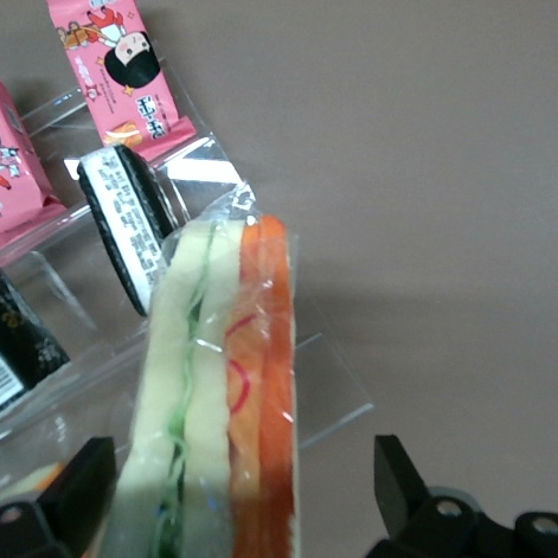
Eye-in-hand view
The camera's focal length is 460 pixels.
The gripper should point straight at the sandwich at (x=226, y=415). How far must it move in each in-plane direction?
Left: 0.5 cm, up: 1.7 cm
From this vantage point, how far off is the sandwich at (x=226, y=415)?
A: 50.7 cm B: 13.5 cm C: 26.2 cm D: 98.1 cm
B
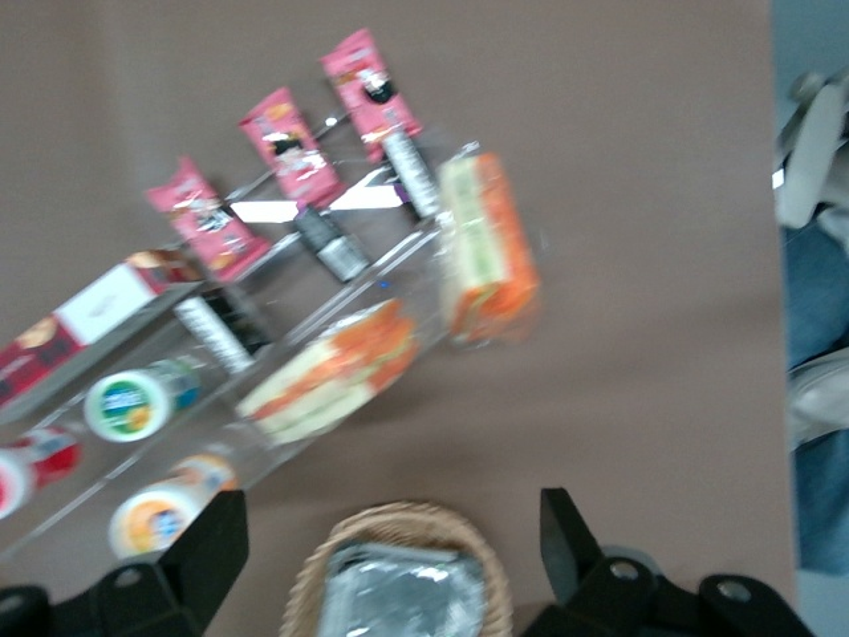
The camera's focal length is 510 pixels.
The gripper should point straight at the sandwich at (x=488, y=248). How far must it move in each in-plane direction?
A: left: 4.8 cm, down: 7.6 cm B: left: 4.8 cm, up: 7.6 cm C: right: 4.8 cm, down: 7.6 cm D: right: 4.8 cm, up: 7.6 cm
D
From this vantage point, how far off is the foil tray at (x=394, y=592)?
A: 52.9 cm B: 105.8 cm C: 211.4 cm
A
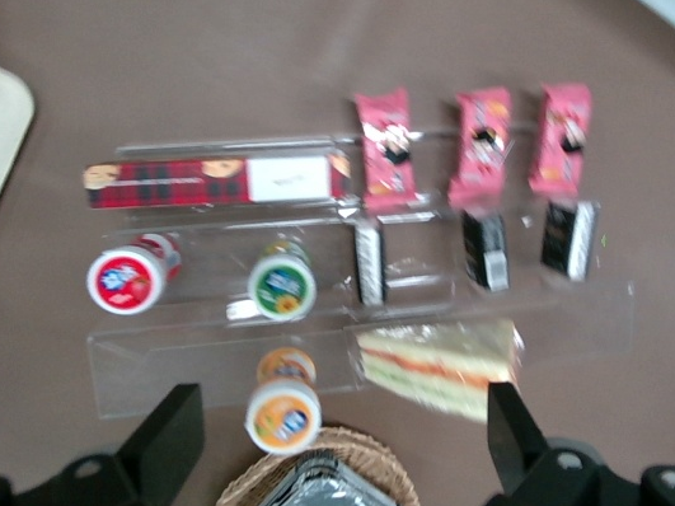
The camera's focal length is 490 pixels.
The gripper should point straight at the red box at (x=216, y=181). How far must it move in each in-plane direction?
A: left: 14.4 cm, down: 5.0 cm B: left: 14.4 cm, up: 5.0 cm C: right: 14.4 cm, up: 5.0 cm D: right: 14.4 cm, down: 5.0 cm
B
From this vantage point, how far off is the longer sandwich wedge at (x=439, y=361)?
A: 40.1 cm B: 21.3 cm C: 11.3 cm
A
